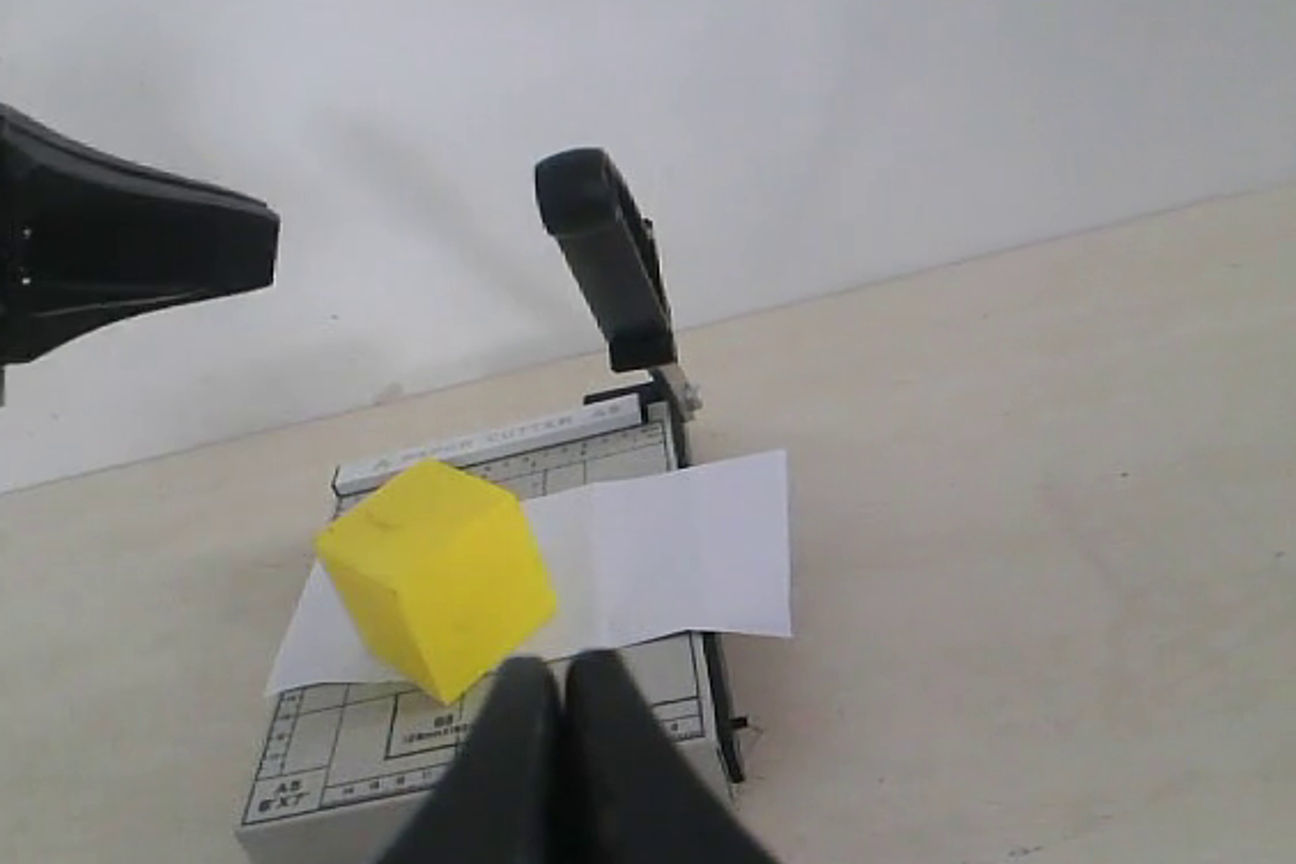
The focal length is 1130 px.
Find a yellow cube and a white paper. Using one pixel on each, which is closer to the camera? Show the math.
Yellow cube: pixel (435, 566), depth ≈ 40.7 cm
White paper: pixel (681, 550), depth ≈ 46.3 cm
Depths: 40.7 < 46.3
Answer: yellow cube
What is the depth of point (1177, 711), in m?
0.379
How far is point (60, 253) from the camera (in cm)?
29.5
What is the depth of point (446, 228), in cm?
65.8
